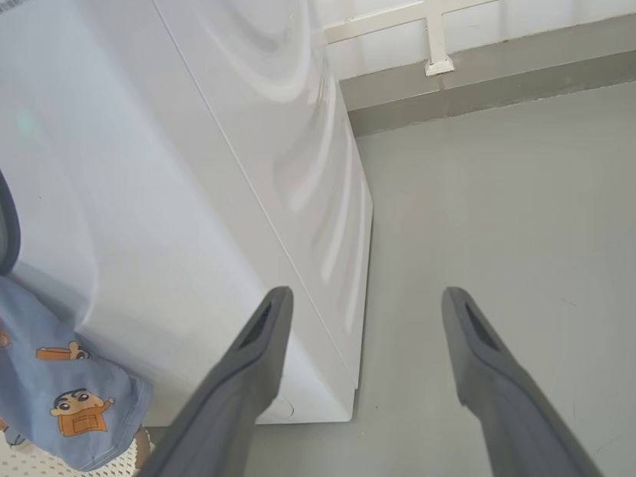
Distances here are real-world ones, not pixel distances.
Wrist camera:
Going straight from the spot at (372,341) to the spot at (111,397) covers 29.3 cm.
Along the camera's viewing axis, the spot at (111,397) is 34.1 cm out.
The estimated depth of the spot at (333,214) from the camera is 42.9 cm.
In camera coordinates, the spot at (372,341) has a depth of 49.1 cm.
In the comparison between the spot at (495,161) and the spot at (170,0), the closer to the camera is the spot at (170,0).
